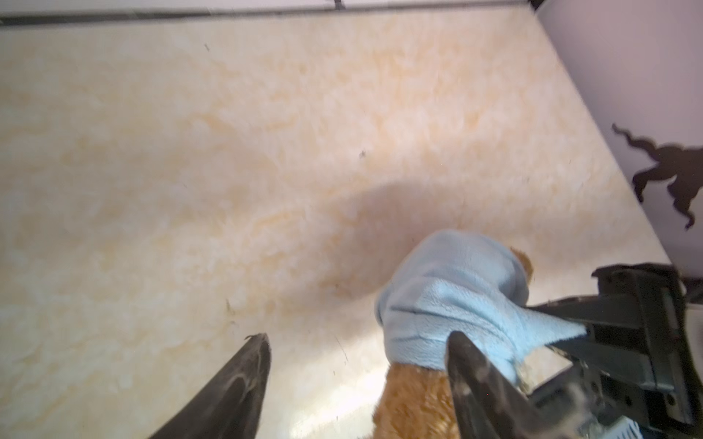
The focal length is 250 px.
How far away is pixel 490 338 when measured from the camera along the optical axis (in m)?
0.172

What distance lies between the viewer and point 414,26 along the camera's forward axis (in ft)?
1.761

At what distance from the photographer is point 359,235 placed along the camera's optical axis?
38.5 centimetres

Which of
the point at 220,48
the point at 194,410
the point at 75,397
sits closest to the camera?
the point at 194,410

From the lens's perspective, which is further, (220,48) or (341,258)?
(220,48)

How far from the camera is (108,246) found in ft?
1.031

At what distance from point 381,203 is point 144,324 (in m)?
0.350

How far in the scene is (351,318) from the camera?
1.146 ft

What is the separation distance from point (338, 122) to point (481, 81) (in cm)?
34.2

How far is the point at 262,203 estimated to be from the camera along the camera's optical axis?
368 millimetres

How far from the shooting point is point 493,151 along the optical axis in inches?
19.10

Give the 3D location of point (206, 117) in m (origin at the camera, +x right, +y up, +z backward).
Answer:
(-0.236, 0.135, -0.387)

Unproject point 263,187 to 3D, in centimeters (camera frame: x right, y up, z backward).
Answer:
(-14.0, 3.1, -37.5)

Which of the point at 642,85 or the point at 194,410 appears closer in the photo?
the point at 194,410

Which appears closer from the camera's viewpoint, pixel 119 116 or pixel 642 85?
pixel 119 116

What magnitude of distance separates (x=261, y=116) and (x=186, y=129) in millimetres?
112

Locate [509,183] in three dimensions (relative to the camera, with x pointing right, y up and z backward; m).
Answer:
(0.296, 0.046, -0.471)

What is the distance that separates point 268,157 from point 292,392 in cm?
31.2

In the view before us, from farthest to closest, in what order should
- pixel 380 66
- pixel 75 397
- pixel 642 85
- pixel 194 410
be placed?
pixel 642 85, pixel 380 66, pixel 75 397, pixel 194 410

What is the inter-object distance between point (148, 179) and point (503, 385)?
1.449ft

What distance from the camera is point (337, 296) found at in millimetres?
353

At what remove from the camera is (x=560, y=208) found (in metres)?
0.480

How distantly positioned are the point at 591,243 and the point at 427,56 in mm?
478
